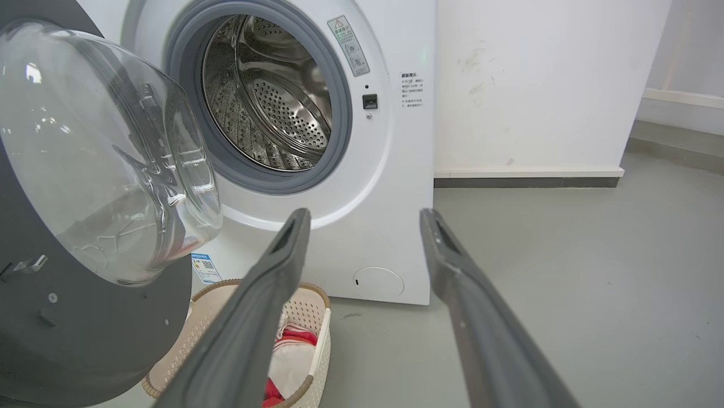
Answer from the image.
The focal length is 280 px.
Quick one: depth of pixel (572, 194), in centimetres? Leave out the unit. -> 96.8
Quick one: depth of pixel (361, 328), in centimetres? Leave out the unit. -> 63.2
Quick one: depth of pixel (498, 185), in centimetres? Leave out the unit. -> 105.2
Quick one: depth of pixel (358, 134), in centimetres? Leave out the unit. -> 46.0
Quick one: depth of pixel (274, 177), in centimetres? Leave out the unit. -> 56.3
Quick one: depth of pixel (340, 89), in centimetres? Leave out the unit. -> 42.8
